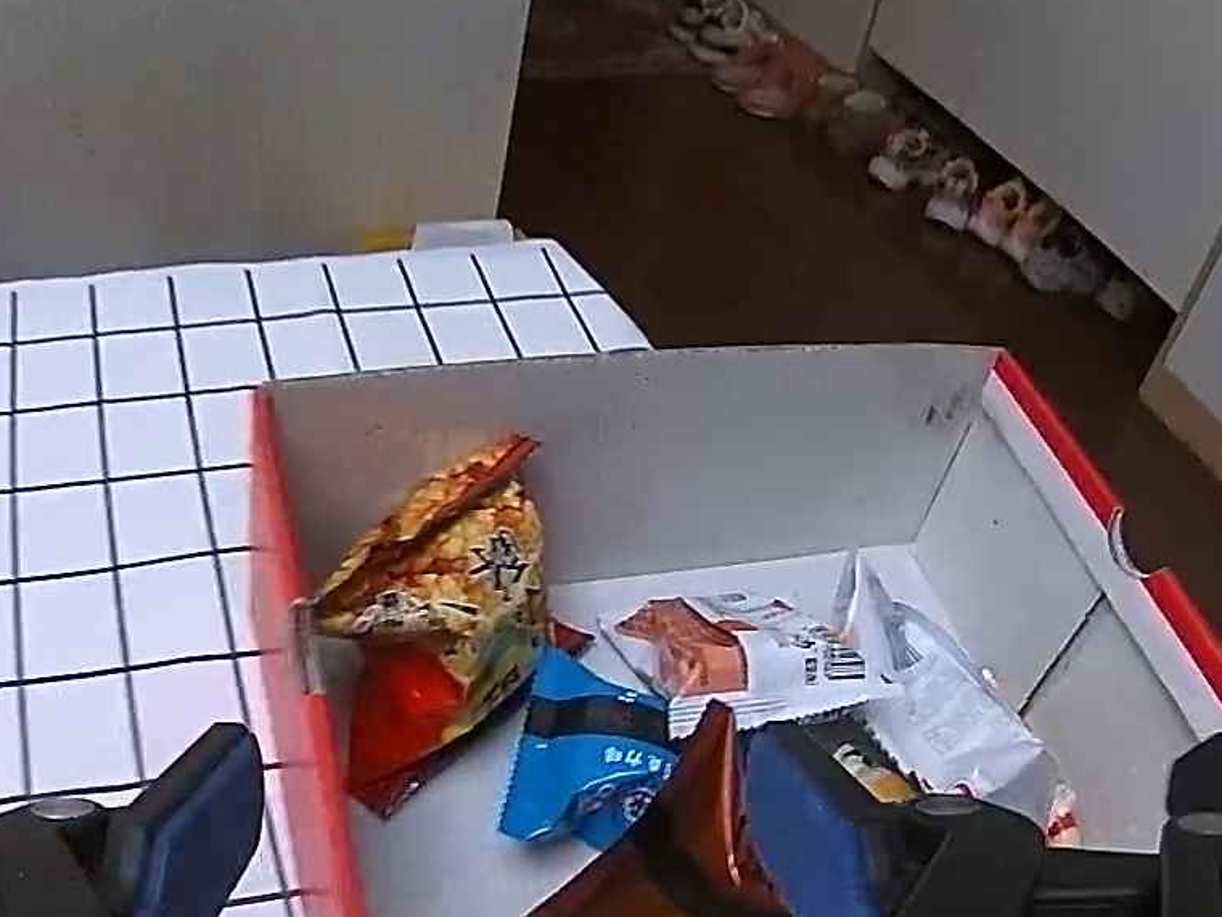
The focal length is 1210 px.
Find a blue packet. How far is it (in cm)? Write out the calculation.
Location: (595, 740)
Opposite edges: (575, 835), (613, 682)
Apparent size = sqrt((613 - 575)**2 + (835 - 682)**2) = 158 px
Physical size ~ 4.5 cm
Distance from the camera = focal length * physical size / apparent size = 1210 * 4.5 / 158 = 34.5 cm
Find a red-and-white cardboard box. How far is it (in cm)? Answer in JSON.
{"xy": [746, 465], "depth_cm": 39.8}
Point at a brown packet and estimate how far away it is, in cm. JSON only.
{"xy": [684, 893], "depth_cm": 26.8}
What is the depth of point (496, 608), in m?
0.328
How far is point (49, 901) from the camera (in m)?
0.082
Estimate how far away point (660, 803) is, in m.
0.286
